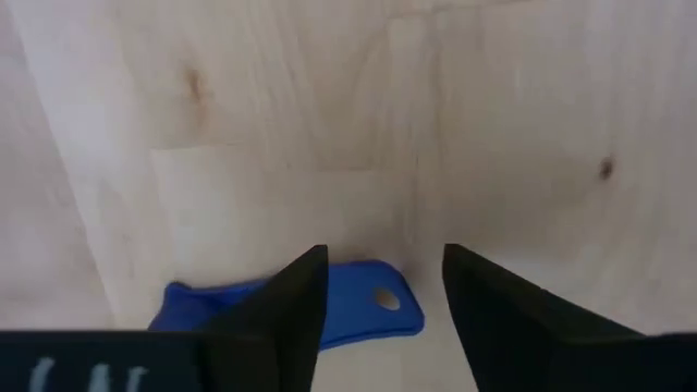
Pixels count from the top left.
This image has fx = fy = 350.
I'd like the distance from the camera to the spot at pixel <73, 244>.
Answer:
0.156 m
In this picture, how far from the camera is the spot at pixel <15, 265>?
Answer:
0.171 m
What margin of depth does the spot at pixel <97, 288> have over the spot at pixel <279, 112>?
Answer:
0.049 m
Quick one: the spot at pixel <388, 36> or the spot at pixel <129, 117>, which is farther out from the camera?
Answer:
the spot at pixel <129, 117>
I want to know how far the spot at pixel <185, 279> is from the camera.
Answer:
0.145 m
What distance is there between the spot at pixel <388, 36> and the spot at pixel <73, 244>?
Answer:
0.161 m
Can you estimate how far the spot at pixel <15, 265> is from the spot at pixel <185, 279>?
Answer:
0.099 m
